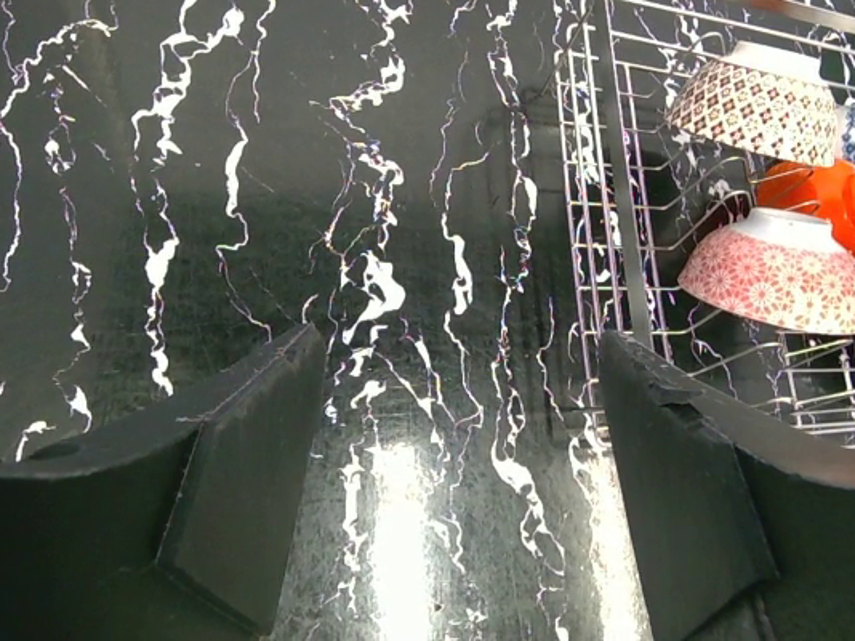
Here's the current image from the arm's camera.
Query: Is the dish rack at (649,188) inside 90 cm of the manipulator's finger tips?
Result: Yes.
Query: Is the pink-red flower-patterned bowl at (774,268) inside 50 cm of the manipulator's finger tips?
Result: Yes.
